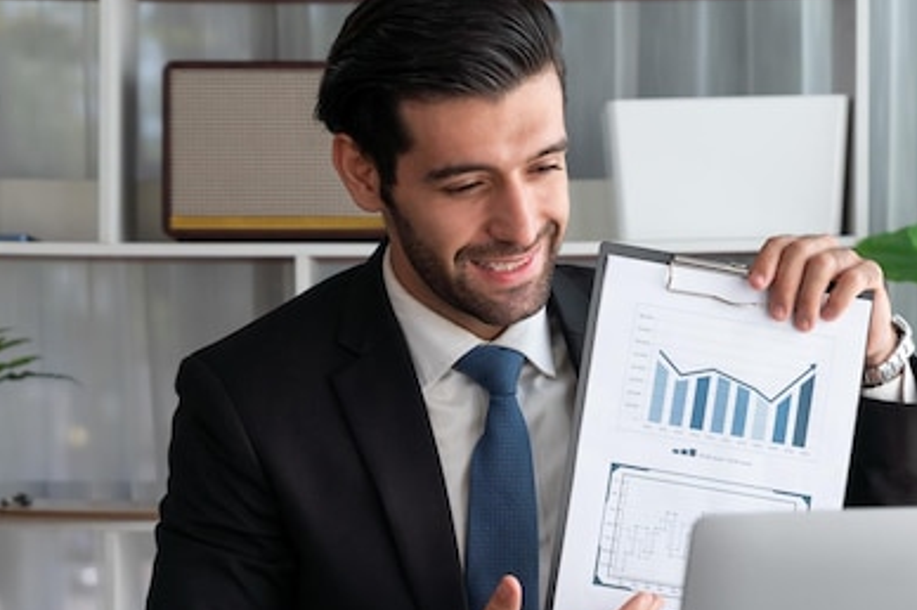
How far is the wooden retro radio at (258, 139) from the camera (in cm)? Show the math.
Edge pixels: (163, 225), (382, 225)
Actual size ≈ 35.1 cm
Size in the image = 382 − 163 = 219 px
Focal length ≈ 1960 px
Distance = focal length × actual size ÷ size in the image = 1960 × 35.1 ÷ 219 = 314.1 cm
